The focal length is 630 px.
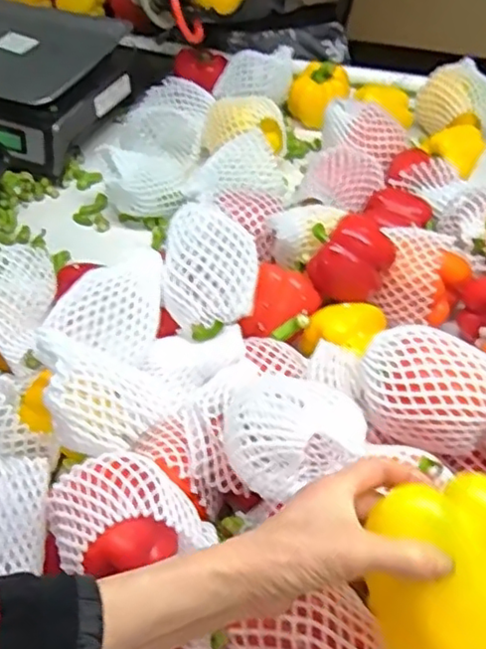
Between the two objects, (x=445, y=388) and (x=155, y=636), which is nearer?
(x=155, y=636)

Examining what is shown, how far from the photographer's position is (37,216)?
0.860 meters

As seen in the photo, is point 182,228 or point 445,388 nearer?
point 445,388

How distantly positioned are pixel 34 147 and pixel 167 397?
484mm

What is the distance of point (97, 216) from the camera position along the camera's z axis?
85.4 cm

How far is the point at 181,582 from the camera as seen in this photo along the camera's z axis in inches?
12.24

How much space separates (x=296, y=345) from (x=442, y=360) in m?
0.192

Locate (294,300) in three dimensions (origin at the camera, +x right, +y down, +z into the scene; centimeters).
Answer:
(5.0, -2.2, 65.0)

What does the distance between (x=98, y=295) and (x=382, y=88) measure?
0.581 metres

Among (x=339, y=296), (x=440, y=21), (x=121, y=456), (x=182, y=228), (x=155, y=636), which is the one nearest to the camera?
(x=155, y=636)

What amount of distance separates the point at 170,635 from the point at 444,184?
2.074ft

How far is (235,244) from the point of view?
58.7 cm

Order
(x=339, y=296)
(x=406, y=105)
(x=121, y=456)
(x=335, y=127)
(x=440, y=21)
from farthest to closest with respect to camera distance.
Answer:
(x=440, y=21)
(x=406, y=105)
(x=335, y=127)
(x=339, y=296)
(x=121, y=456)

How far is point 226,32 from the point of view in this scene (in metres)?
1.062

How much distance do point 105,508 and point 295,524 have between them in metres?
0.142

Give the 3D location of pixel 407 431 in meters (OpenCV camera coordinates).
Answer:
(0.127, 0.085, 0.499)

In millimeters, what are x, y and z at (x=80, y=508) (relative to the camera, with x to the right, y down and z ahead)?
(-112, 126, 416)

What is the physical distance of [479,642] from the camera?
1.079ft

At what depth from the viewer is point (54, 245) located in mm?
831

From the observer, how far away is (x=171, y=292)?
57.9 cm

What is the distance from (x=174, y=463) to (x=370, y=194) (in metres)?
0.419

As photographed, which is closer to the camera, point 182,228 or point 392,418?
point 392,418

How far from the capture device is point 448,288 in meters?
0.695
